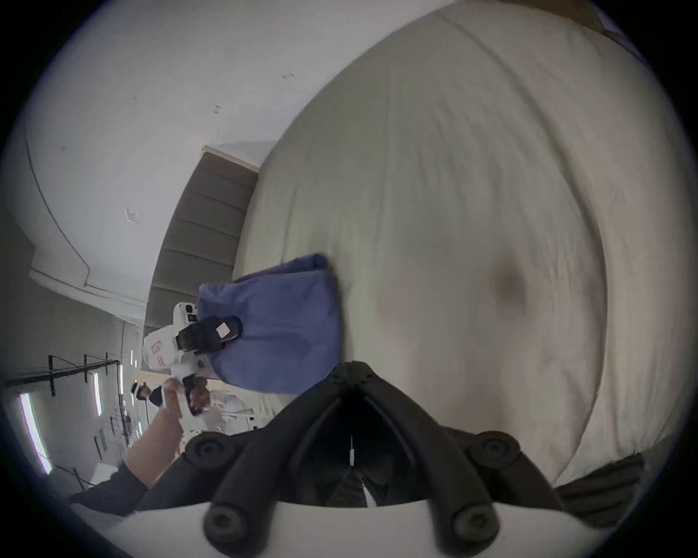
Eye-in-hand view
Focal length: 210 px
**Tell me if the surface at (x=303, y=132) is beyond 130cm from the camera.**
Nope.

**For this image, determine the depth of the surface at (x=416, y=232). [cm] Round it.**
20cm.

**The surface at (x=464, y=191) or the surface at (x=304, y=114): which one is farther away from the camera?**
The surface at (x=304, y=114).

